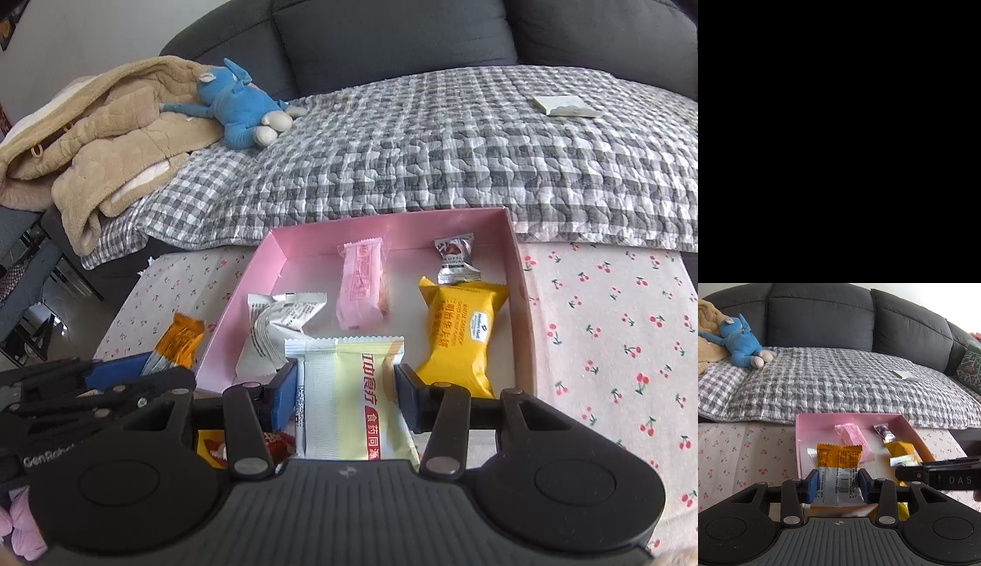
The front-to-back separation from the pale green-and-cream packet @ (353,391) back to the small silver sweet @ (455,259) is 13.5 centimetres.
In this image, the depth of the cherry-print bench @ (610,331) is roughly 20.0 centimetres.
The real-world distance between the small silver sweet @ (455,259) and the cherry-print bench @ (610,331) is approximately 15.4 centimetres.
